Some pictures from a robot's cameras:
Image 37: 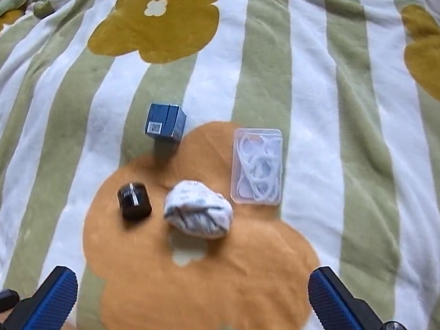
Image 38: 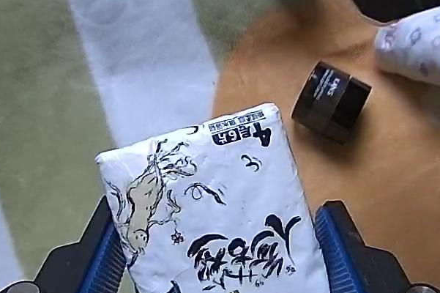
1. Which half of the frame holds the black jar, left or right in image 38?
right
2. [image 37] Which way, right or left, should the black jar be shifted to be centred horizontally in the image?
right
